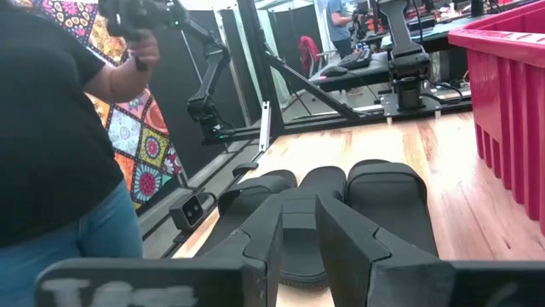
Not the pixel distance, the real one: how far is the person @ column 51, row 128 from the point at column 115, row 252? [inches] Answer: 13.2 inches.
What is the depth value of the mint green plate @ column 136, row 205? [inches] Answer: No mint green plate in this image.
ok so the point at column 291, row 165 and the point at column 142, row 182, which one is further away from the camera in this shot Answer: The point at column 142, row 182.
